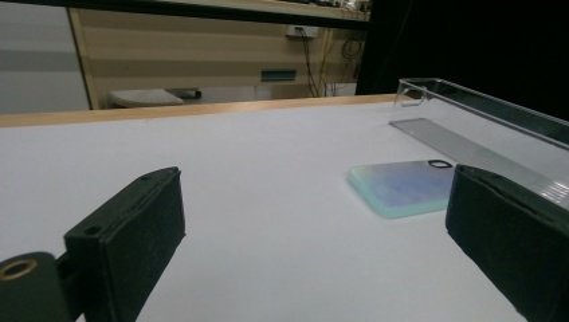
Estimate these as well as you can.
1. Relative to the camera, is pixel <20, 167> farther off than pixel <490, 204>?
Yep.
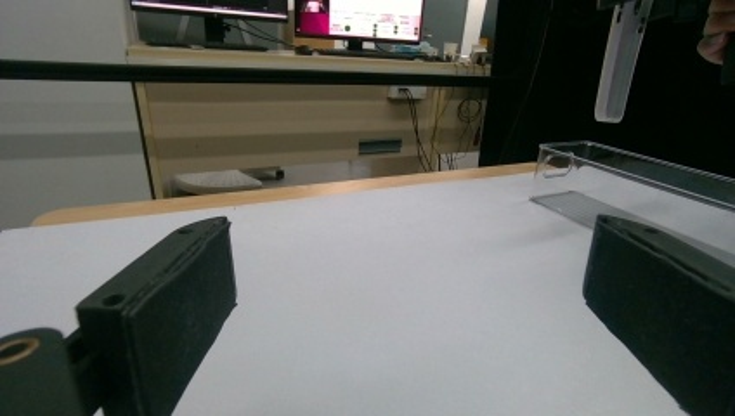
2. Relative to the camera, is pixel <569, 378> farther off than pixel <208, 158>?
Nope.
